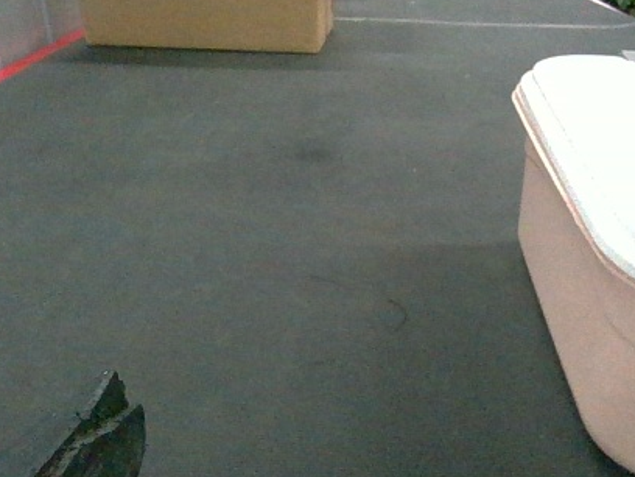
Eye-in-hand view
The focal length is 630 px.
1. Need depth of pixel 137,173 from the camera. I need it in inches. A rough figure will do.
Approximately 28 inches
2. What is the distance between the camera and pixel 254,212? I need it in inches. A rough figure will do.
Approximately 25 inches
3. How far is pixel 41,158 from where the picture was taken? I need it in inches. A rough figure will do.
Approximately 30 inches
4. Which one's nearer, pixel 224,371 or pixel 601,354?
Pixel 601,354
5. how far away is pixel 100,170 from the camera in this shot
I need it in inches. A rough figure will do.
Approximately 29 inches
6. Give me the range from the camera to pixel 304,393. I need it in inches. A rough figure will do.
Approximately 16 inches
